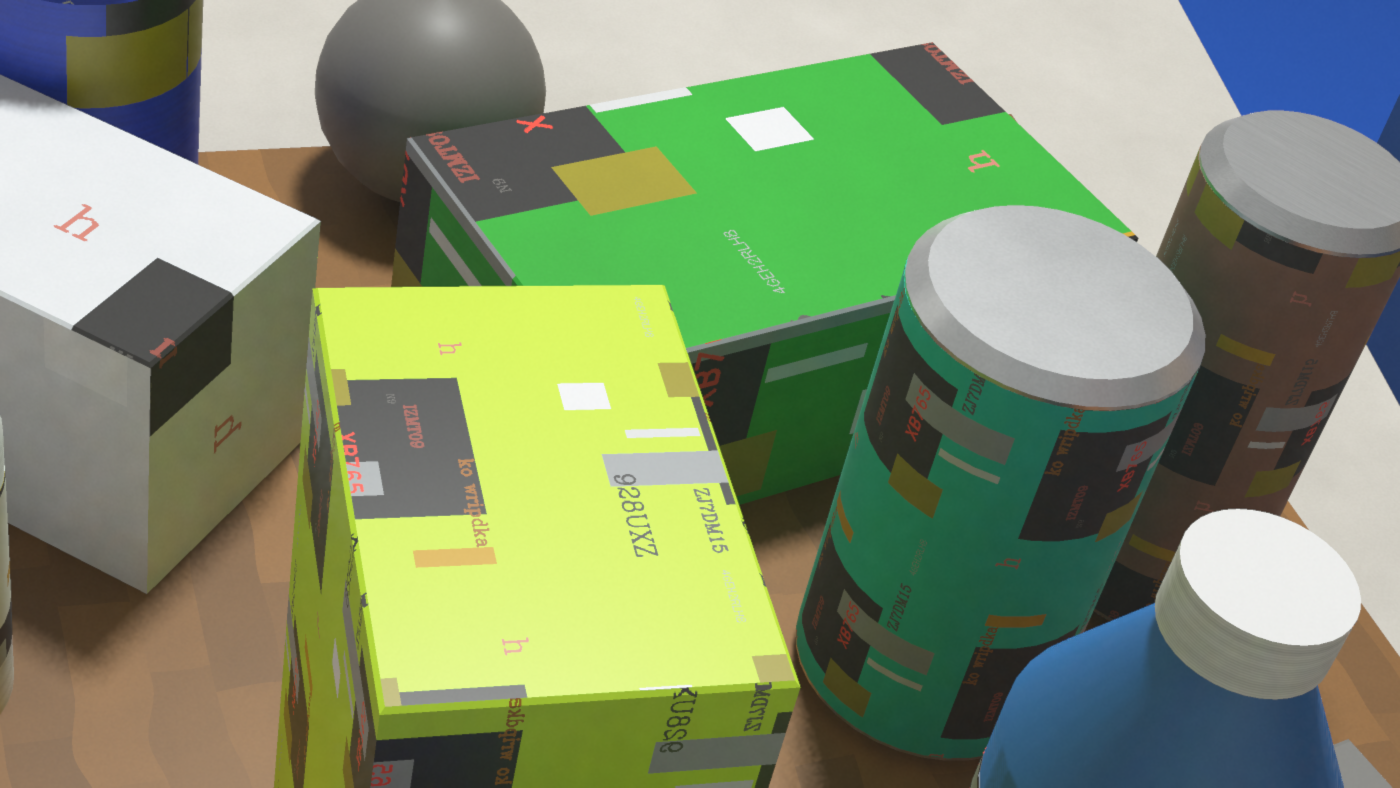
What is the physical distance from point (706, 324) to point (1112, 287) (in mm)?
106

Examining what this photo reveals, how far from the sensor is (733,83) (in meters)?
0.60

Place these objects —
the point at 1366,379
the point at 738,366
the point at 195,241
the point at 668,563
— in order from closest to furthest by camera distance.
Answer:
1. the point at 668,563
2. the point at 195,241
3. the point at 738,366
4. the point at 1366,379

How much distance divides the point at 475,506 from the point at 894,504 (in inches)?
6.07

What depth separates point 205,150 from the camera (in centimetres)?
64.5

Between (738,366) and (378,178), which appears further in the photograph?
(378,178)

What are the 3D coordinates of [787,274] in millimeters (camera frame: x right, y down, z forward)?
(22, -30, 544)

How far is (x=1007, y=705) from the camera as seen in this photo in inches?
15.04

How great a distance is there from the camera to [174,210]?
0.50 metres

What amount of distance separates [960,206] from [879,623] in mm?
138

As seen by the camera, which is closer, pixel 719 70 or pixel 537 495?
pixel 537 495

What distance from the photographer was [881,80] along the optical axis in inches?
24.42

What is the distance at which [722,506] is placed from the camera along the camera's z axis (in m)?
0.35

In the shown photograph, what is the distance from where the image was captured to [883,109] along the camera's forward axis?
60.9cm

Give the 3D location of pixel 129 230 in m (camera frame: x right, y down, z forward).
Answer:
(-0.131, -0.038, 0.496)

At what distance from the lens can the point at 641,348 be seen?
0.38m

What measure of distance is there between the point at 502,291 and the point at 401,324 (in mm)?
21
